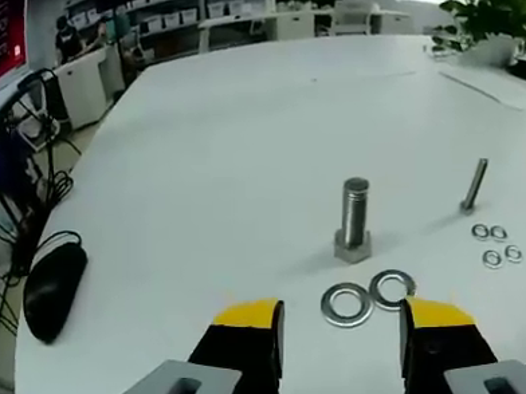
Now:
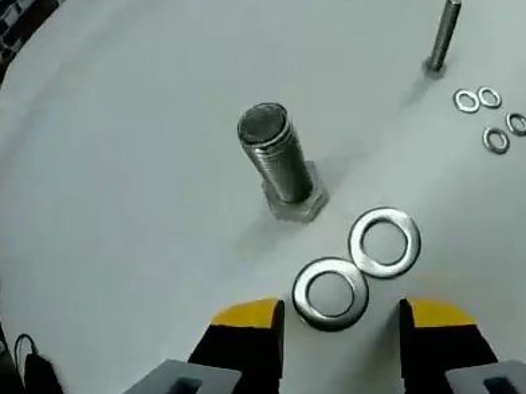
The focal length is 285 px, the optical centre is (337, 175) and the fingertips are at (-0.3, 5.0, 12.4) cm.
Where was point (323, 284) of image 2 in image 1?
[345, 298]
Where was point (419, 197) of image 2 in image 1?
[426, 275]
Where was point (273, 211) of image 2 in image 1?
[335, 246]
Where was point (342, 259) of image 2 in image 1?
[364, 289]
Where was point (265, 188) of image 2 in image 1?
[339, 226]
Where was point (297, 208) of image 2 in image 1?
[350, 250]
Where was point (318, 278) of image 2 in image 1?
[343, 293]
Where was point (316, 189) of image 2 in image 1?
[365, 245]
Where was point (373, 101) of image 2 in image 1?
[419, 215]
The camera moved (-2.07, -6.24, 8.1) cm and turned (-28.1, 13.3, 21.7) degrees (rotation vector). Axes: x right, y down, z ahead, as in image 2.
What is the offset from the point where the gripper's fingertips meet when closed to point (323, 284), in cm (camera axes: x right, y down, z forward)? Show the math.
In image 1: (345, 298)
Lens distortion: small
Without the rotation = (345, 298) rotated by (28.1, -13.3, -21.7) degrees = (297, 156)
Shift in y = 156 - 284 = -128 px
Pixels from centre = 156 - 175 = -19 px
Depth = (focal length · move down - pixels from centre · move ahead) / shift = (285 · (-6.24) - (-19) · 8.1) / (-128) = (-1778.4 - (-153.9)) / (-128) = -1624.5 / (-128) = 12.7 cm
Right of the camera ≈ -0.6 cm
Down from the camera ≈ 5.1 cm
Offset = (right, down, depth) - fingertips = (-0.6, 5.1, 12.7) - (-0.3, 5.0, 12.4) = (-0.3, 0.1, 0.3) cm
Between the fingers? yes
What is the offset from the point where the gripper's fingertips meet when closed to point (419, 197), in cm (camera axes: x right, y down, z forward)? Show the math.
In image 1: (426, 275)
Lens distortion: large, but it has little effect on this depth
Without the rotation = (426, 275) rotated by (28.1, -13.3, -21.7) degrees = (359, 107)
Shift in y = 107 - 197 = -90 px
Pixels from centre = 107 - 175 = -68 px
Depth = (focal length · move down - pixels from centre · move ahead) / shift = (285 · (-6.24) - (-68) · 8.1) / (-90) = (-1778.4 - (-550.8)) / (-90) = -1227.6 / (-90) = 13.6 cm
Right of the camera ≈ 4.1 cm
Down from the camera ≈ 1.1 cm
Offset = (right, down, depth) - fingertips = (4.1, 1.1, 13.6) - (-0.3, 5.0, 12.4) = (4.4, -3.9, 1.2) cm
Between the fingers? no
